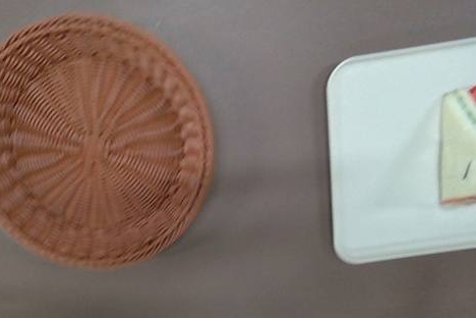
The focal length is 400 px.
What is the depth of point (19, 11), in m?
0.465
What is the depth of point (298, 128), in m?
0.498
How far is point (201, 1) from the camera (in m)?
0.459
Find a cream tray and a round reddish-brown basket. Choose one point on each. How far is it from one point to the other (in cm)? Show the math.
Cream tray: at (384, 151), depth: about 50.3 cm
Round reddish-brown basket: at (90, 140), depth: about 49.4 cm
Gap in the image plane: about 37.5 cm
Depth gap = 50.3 - 49.4 = 0.9 cm
Straight-line distance = sqrt(gap in the image plane^2 + depth gap^2) = sqrt(37.5^2 + 0.9^2) = 37.5 cm
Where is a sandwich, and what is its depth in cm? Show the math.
Location: (472, 146)
Opposite edges: (472, 87), (472, 202)
Apparent span = 202 - 87 = 115 px
True span: about 14.7 cm
Depth = focal length * true span / apparent span = 400 * 14.7 / 115 = 51.1 cm
